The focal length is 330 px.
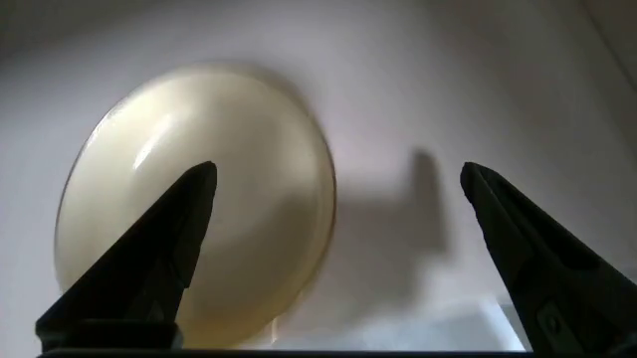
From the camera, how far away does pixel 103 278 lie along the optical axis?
0.071m

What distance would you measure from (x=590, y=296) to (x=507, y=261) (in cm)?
2.8

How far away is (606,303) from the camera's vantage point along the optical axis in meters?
0.065

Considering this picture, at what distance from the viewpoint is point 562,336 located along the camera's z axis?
0.243 ft

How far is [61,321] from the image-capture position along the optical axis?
0.062m

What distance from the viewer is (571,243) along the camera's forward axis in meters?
0.079

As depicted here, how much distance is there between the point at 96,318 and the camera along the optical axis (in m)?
0.064

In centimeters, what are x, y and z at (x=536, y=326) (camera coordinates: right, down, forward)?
(5.8, 3.9, 8.4)

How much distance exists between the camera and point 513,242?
9.1 centimetres

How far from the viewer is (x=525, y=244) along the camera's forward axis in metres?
0.086

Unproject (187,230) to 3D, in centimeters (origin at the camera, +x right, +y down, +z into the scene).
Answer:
(-3.7, 1.5, 9.5)

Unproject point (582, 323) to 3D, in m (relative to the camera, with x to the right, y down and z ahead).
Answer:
(0.057, 0.031, 0.068)

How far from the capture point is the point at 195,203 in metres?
0.100
